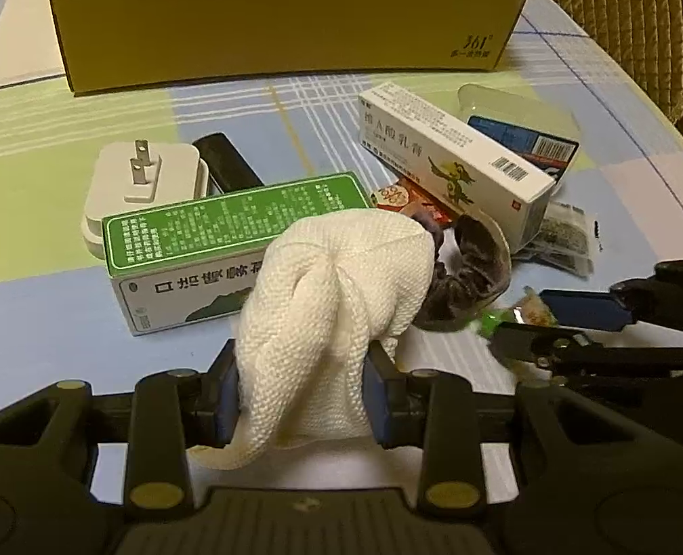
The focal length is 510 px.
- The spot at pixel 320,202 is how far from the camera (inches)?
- around 8.5 in
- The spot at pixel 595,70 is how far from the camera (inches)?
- around 17.5 in
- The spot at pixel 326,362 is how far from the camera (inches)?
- around 5.5 in
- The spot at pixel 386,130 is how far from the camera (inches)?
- around 11.4 in
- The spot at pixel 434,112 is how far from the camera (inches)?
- around 11.0 in
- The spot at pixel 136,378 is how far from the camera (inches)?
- around 8.6 in
